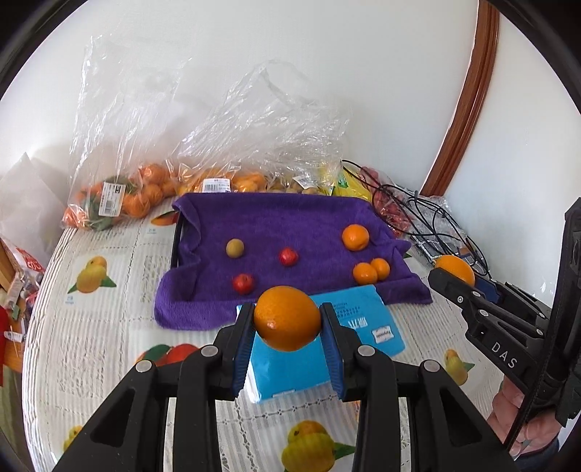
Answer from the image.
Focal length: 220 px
Suppose one were moved onto the camera's line of sight to the other, both keeping their distances. Which of the yellowish fruit at (317,443) or the orange at (287,318) would be blocked?

the yellowish fruit

If this image were a map with north pointing down, which of the yellowish fruit at (317,443) or the orange at (287,318) would lie further north?

the yellowish fruit

Would a stick that only spans the distance from the camera to the orange at (287,318) be long enough to touch the yellowish fruit at (317,443) from the camera?

no

